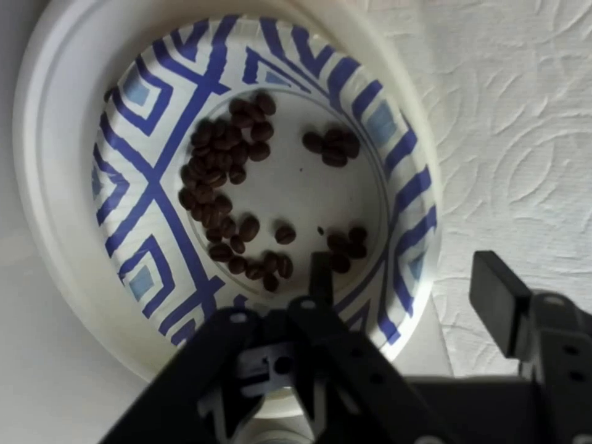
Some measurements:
The point at 213,211 or the napkin at 547,161, farther from camera? The point at 213,211
Taking depth into account, what's the distance between the point at 584,81 and the bowl at 294,191? Roughly is fine. Say it as you would aloud. Twelve centimetres
Checking: how far is the bowl at 294,191 from my camera right now? Roughly is fine. Say it as you would aloud. Twenty-one centimetres
Does the point at 390,37 lie farther from the camera than the point at 68,62? Yes or no? No
distance from camera to the point at 584,81? Roughly is fine. Say it as you would aloud. Fifteen centimetres
How far away from the viewer does the point at 345,87 sit? Roughly is fine. Say it as you would aloud. Fifteen centimetres
Give the depth of the point at 552,407 relative to the camera. Roughly is fine. Say it as you would aloud. Seven centimetres
distance from camera to the point at 577,97? Roughly is fine. Say it as you would aloud. Fifteen centimetres
